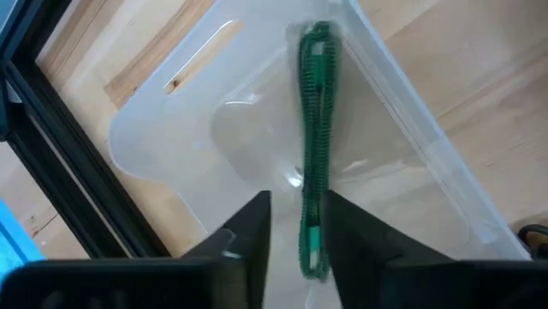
- Would you say the pen at (x=312, y=154) is left or right of the gripper? Answer in a sentence.
- I'm going with right.
- After a 5 cm push forward along its pointing axis, is the end effector still shy of the pen at (x=312, y=154)? Reply YES or NO.
- YES
